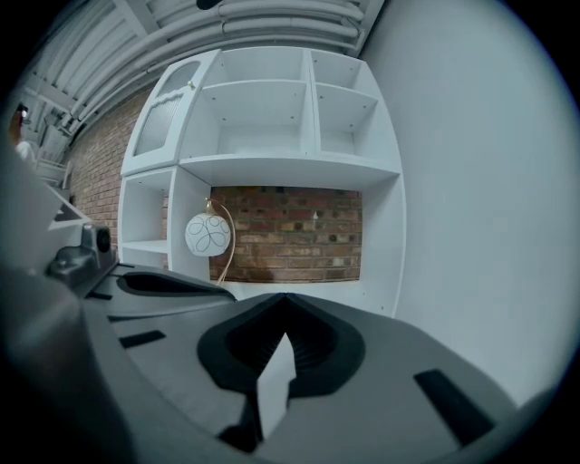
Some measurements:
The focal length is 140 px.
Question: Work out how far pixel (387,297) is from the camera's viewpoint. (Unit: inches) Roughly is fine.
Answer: 15in or so.

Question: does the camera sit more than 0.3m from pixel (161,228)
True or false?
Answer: True.

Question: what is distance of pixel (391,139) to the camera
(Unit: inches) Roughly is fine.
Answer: Depth: 14in.

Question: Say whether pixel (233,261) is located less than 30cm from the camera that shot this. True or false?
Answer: False.

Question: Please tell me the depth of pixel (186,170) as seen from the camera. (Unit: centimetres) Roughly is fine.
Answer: 36cm from the camera.

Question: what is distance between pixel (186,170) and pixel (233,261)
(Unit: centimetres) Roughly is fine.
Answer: That's roughly 44cm.

